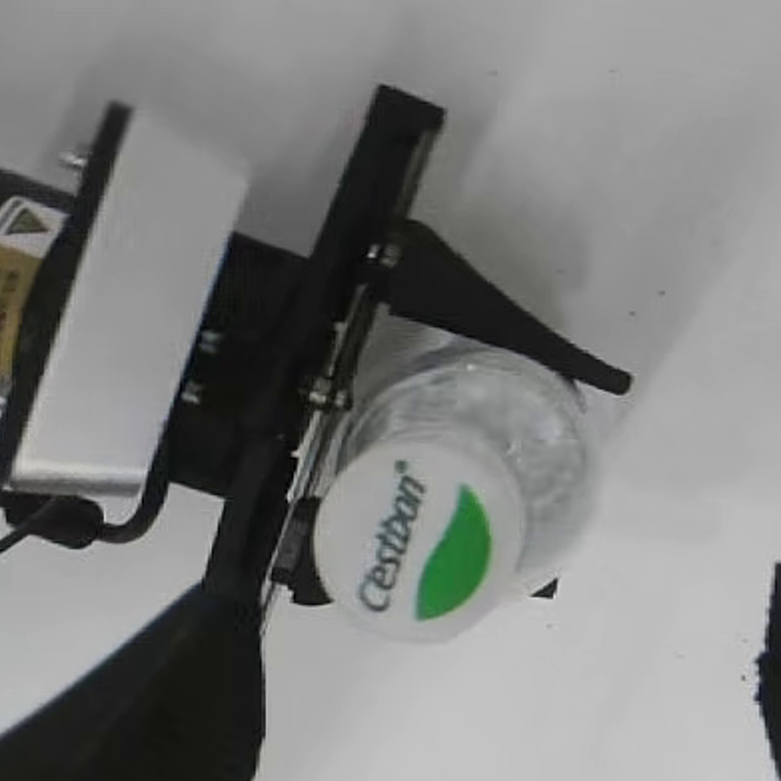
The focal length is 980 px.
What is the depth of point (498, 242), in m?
0.318
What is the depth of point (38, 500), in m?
0.286
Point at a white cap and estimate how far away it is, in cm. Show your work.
Pixel: (422, 522)
Edges: (314, 537), (524, 537)
Apparent span = 524 - 314 = 210 px
Real span ≈ 3.1 cm
Distance = focal length · real span / apparent span = 980 · 3.1 / 210 = 14.5 cm
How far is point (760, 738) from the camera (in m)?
0.328
